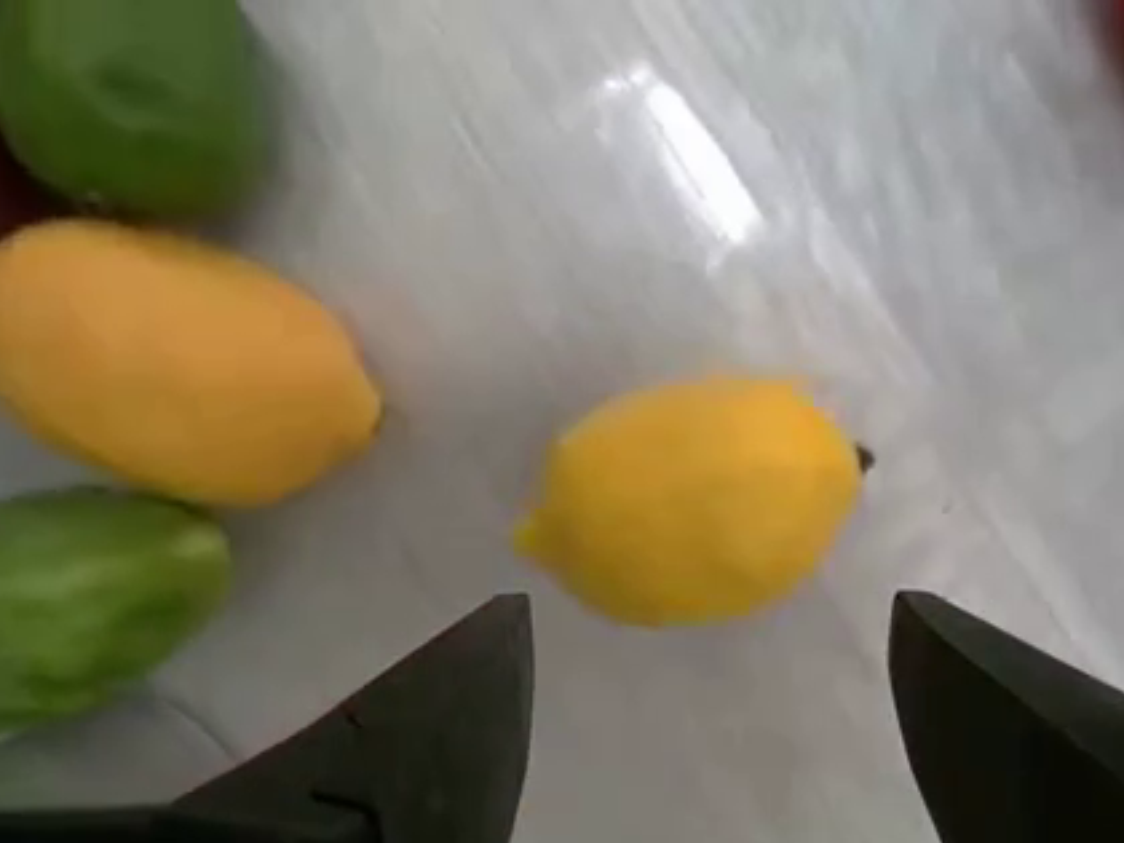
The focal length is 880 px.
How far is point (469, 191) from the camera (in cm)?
20.4
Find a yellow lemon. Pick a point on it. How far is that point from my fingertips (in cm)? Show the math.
Where the fingertips would meet: at (717, 637), depth ≈ 10.9 cm
Yellow lemon: at (159, 357), depth ≈ 15.5 cm
Forward = object depth − fingertip depth = 15.5 − 10.9 = 4.6 cm
Right of the fingertips ≈ -9.5 cm
Down from the fingertips ≈ -4.2 cm
Straight-line distance = √(forward² + right² + down²) = √(4.6² + (-9.5)² + (-4.2)²) = 11.4 cm
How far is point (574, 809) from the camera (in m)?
0.227
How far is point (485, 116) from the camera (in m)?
0.201
